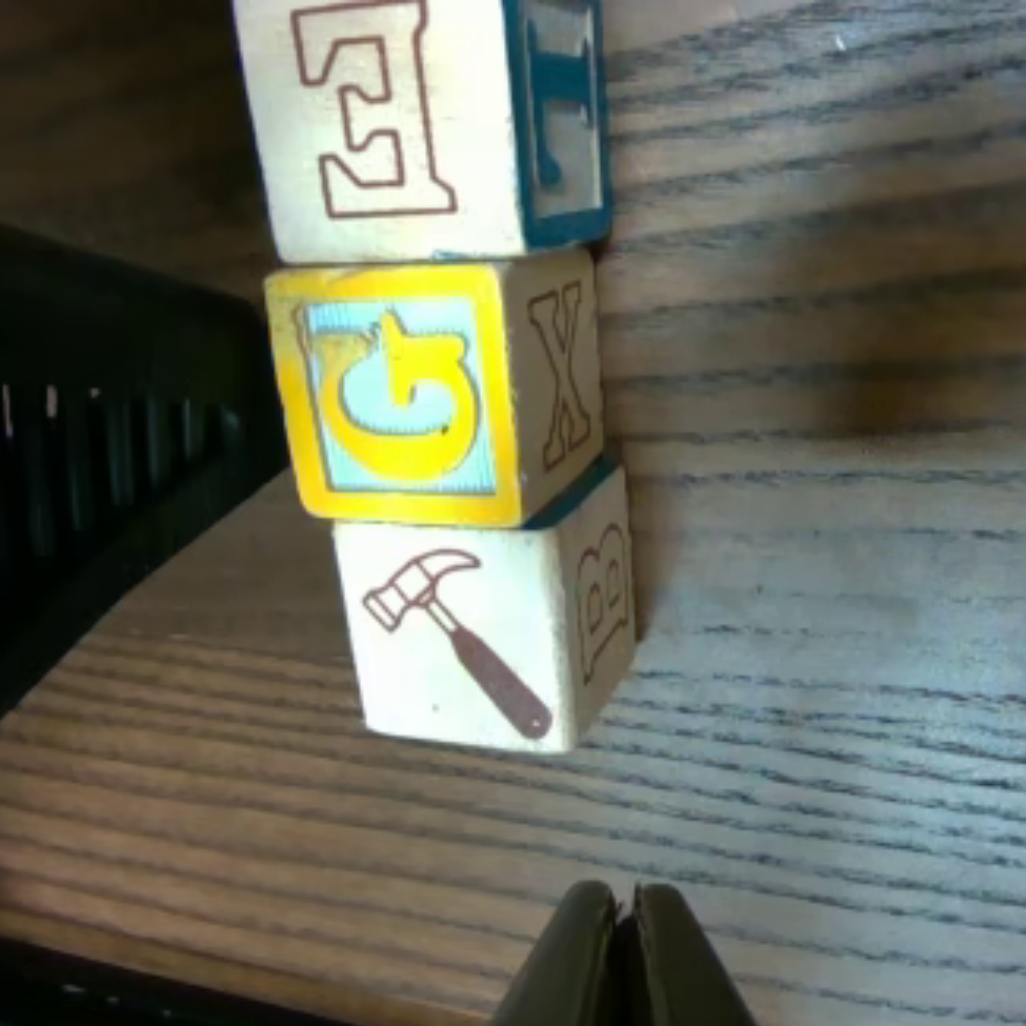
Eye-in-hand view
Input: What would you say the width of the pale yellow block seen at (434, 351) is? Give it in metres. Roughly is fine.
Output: 0.04 metres.
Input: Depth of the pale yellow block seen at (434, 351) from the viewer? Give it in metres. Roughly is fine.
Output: 0.11 metres.
